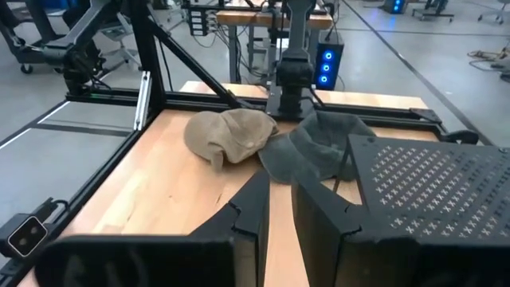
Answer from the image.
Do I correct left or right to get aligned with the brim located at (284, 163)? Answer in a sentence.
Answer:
For the brim located at (284, 163), it's right.
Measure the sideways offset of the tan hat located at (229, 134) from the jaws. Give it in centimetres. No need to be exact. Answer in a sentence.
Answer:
My estimate is 6 centimeters left.
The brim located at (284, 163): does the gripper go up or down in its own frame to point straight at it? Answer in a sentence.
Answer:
Go down.
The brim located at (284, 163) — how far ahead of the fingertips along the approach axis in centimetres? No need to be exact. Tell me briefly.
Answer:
Still 36 centimeters.
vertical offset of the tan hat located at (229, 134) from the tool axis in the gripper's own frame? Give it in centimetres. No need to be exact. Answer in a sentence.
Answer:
Go 11 centimeters down.
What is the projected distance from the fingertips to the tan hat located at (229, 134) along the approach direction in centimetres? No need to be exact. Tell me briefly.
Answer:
39 centimeters from the fingertips.
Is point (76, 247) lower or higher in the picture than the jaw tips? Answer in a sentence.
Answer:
In the picture, point (76, 247) appears lower than the jaw tips.
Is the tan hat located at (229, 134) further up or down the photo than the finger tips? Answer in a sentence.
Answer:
In the photo, the tan hat located at (229, 134) appears further up.
